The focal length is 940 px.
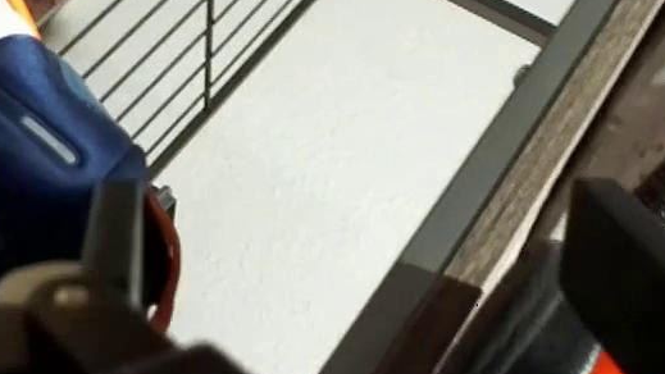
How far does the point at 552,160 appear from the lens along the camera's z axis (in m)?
0.308

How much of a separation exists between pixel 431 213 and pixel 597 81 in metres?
0.079

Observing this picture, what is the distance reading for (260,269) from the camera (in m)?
1.033

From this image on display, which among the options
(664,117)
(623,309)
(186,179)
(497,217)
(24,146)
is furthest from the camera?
(186,179)

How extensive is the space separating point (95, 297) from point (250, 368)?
87.3 centimetres

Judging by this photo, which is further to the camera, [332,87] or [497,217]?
[332,87]

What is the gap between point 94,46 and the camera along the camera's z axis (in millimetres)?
1224

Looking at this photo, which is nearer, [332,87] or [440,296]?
[440,296]

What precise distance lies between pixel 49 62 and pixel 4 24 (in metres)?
0.021

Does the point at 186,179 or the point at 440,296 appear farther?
the point at 186,179

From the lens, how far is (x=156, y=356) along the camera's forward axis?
10.0 centimetres

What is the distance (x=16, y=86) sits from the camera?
0.271m

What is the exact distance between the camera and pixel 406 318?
27.2 centimetres

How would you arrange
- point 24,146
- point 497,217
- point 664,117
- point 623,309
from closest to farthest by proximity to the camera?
point 623,309
point 24,146
point 497,217
point 664,117

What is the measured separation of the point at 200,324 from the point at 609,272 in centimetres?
85.6

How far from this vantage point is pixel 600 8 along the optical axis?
13.61 inches

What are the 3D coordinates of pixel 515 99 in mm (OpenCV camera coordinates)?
(59, -29, 320)

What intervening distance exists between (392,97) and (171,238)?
2.795ft

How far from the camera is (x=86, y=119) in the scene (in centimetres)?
27.9

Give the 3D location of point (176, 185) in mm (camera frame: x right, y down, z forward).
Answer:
(-180, -2, 1073)

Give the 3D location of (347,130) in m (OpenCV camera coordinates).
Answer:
(0.016, -0.070, 1.156)

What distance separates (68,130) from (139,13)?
3.482ft

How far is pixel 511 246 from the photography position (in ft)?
0.968
